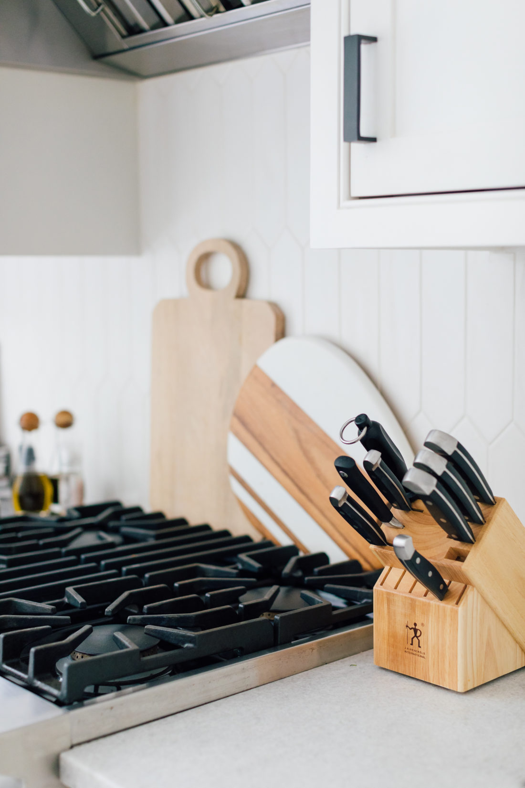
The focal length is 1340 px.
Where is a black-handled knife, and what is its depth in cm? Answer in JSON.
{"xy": [438, 504], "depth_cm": 154.7}
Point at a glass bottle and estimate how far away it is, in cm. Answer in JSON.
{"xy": [30, 472], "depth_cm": 243.7}
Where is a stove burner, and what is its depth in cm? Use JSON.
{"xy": [110, 646], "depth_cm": 168.1}
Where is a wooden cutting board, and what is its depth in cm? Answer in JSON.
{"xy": [202, 388], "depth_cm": 226.0}
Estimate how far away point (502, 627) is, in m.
1.66
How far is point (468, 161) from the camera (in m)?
1.51
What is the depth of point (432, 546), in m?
1.64
